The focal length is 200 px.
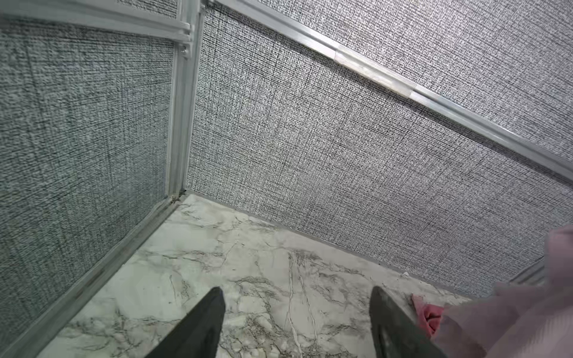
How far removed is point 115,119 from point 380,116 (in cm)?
55.6

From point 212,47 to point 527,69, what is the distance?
2.276ft

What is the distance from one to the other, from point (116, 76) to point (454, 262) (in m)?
1.03

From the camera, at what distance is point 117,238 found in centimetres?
46.0

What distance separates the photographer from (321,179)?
1.978 ft

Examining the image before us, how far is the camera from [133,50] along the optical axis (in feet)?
1.11

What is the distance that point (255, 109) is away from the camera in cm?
51.6

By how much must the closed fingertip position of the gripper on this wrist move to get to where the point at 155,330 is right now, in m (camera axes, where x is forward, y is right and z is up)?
(0.241, -0.234, -0.180)

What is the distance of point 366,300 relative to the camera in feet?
1.79

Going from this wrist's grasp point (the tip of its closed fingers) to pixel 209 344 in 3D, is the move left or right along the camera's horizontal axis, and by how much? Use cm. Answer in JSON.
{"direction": "left", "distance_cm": 3.5}

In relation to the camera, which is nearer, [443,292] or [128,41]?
[128,41]

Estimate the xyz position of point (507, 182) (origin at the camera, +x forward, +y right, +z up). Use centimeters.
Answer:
(55.5, 59.2, 0.5)

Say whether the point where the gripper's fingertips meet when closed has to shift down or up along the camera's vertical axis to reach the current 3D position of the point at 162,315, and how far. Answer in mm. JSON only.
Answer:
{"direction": "down", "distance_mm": 168}

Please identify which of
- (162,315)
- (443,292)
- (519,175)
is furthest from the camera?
(443,292)

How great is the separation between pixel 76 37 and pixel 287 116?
37.1cm

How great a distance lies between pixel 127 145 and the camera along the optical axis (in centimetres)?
40.0

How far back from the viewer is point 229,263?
0.48 meters

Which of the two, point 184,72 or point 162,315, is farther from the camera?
point 184,72

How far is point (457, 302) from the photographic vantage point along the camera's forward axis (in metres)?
0.68

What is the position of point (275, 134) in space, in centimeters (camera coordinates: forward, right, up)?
(54.7, -5.3, 12.5)

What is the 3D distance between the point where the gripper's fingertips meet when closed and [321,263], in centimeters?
52.4

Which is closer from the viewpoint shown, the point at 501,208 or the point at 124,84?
the point at 124,84

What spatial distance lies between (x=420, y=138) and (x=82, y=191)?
72.2 centimetres

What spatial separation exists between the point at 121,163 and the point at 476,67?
0.77 m

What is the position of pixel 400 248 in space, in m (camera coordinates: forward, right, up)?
(0.699, 0.369, -0.212)

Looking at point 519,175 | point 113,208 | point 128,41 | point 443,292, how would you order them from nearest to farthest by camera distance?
point 128,41, point 113,208, point 519,175, point 443,292

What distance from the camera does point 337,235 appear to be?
69.3 cm
